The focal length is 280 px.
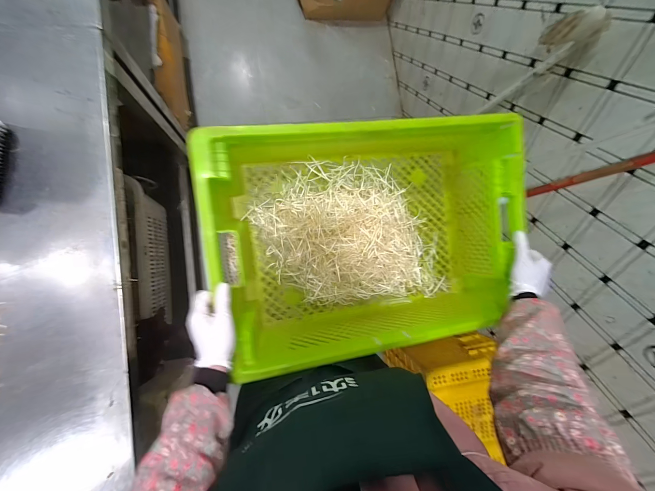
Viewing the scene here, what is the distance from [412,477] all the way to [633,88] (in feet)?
2.712

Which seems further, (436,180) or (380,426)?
(436,180)

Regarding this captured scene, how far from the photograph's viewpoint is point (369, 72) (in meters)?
1.484

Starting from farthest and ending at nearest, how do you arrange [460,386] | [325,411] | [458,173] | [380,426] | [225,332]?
[460,386]
[458,173]
[225,332]
[325,411]
[380,426]

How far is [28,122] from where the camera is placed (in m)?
0.479

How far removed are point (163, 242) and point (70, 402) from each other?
61.8 centimetres

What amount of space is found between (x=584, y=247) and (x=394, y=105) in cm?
110.5

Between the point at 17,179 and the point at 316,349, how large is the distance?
0.600 metres

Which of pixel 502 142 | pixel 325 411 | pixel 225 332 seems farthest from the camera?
pixel 502 142

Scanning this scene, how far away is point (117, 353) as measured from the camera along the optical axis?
0.493 metres

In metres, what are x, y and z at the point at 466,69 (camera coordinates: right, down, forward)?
(0.495, -0.628, 0.995)

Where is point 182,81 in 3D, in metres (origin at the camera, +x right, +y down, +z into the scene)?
(-0.547, -0.618, 1.051)

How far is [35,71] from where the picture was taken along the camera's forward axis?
0.489m

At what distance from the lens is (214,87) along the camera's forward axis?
51.42 inches

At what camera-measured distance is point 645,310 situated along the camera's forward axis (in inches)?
23.79

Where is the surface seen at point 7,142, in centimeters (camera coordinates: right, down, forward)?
(-54.6, -17.5, 47.6)

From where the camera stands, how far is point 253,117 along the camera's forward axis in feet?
4.503

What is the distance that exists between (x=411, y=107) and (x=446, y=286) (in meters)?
1.026

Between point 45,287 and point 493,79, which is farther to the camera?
point 493,79

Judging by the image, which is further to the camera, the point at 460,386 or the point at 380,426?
the point at 460,386

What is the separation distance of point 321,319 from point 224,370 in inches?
10.37

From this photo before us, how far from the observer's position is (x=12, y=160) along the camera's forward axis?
0.479 meters

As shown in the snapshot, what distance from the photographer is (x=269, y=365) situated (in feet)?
1.615
